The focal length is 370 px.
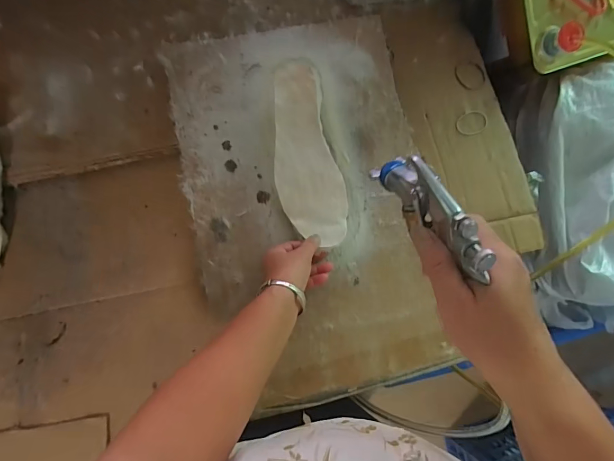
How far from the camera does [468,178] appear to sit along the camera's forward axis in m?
0.592

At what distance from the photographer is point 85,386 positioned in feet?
1.697

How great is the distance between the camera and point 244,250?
54.2 centimetres

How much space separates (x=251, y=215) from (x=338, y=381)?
26.6 cm

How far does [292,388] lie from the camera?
0.517 metres

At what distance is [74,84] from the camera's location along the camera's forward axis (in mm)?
588

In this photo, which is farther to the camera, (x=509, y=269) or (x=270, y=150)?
(x=270, y=150)

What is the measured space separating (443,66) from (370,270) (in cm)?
37.9

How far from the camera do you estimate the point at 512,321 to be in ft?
0.782

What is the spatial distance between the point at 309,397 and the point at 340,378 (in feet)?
0.159

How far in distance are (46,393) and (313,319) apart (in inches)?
14.61

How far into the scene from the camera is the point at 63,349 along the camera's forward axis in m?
0.518

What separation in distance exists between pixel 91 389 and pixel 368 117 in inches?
21.91

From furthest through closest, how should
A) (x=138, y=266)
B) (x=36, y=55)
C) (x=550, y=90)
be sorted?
(x=550, y=90)
(x=36, y=55)
(x=138, y=266)

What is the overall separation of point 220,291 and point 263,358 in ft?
0.559

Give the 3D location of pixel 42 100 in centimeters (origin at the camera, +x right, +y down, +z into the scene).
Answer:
(-40.4, -19.9, 58.3)

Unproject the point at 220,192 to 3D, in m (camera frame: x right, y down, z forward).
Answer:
(-0.126, -0.055, 0.551)

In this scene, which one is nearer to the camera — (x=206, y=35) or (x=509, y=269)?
(x=509, y=269)

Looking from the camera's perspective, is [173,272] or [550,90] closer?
[173,272]

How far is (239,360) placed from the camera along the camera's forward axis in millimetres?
359

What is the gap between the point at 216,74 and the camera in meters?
0.583

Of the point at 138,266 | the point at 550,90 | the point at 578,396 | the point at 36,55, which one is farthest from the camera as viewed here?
the point at 550,90

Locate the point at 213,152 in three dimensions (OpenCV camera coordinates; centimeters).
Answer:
(-13.8, -11.6, 55.9)
